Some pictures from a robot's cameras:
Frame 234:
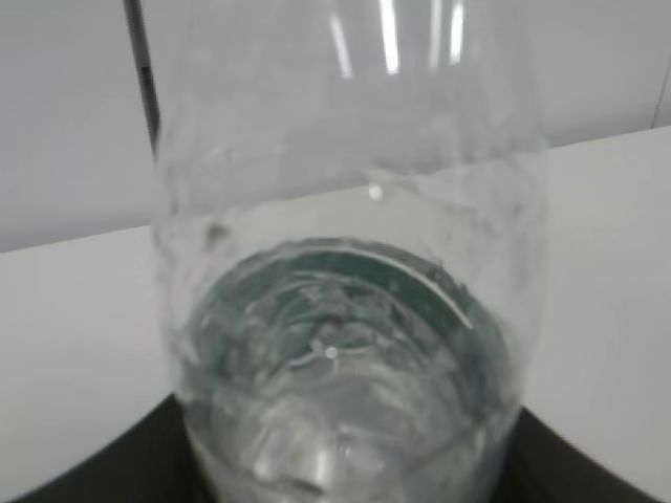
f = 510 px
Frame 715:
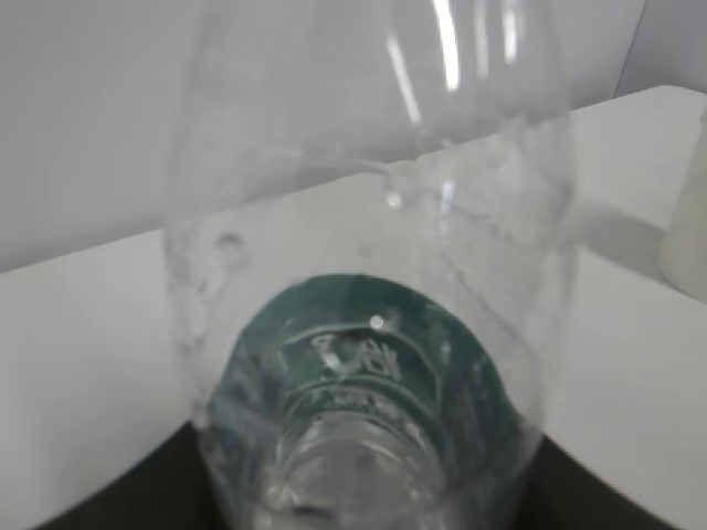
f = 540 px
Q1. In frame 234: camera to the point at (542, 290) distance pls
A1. The depth is 9.4 inches.

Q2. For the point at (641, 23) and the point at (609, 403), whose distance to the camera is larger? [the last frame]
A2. That's the point at (641, 23).

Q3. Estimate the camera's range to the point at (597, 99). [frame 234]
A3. Around 16.0 inches.

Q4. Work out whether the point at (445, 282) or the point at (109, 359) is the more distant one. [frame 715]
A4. The point at (445, 282), I'd say.

